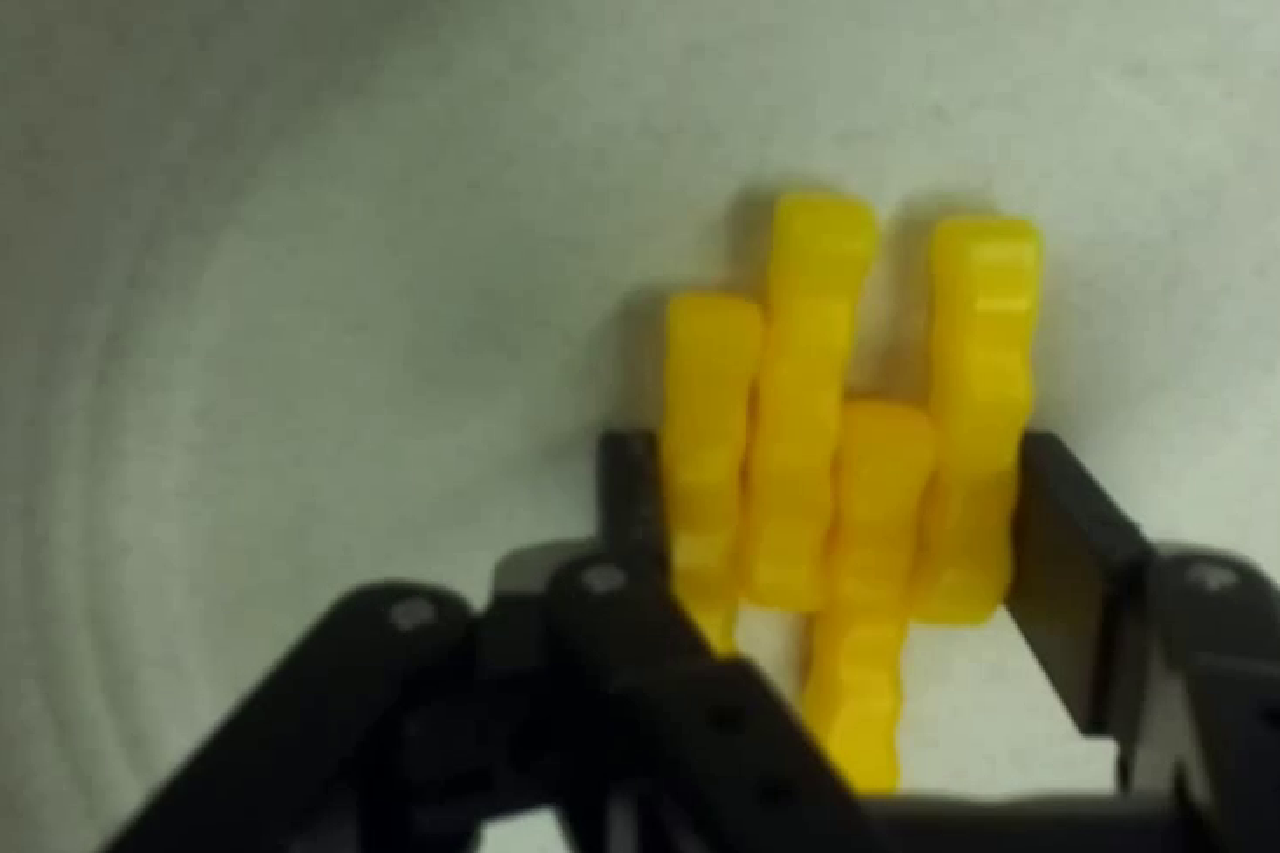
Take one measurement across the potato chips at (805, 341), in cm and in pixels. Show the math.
Physical size ≈ 5.3 cm
Opposite edges: (763, 606), (829, 195)
Size in pixels = √((829 − 763)² + (606 − 195)²) = 416 px
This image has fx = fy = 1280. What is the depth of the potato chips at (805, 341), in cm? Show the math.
Distance = focal length × physical size / size in pixels = 1280 × 5.3 / 416 = 16.3 cm
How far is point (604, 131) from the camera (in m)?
0.16
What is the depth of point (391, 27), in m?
0.15
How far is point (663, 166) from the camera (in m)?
0.16
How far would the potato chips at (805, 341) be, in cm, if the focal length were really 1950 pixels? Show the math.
Distance = focal length × physical size / size in pixels = 1950 × 5.3 / 416 = 24.8 cm
